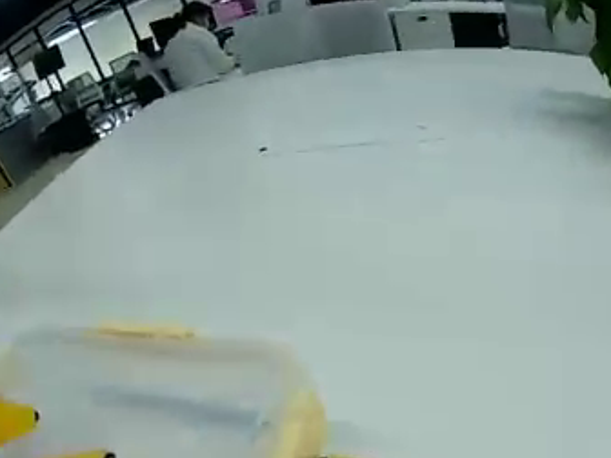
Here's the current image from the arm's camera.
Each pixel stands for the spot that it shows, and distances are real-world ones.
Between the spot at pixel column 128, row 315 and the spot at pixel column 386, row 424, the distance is 22.0 cm.
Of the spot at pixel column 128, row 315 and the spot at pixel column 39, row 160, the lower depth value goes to the spot at pixel column 128, row 315.
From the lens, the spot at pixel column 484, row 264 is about 26.0 cm away.
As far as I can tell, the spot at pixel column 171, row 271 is 32.5 cm from the camera.
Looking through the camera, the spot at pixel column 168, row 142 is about 66.0 cm away.
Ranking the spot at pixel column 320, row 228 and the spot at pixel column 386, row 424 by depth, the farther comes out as the spot at pixel column 320, row 228.
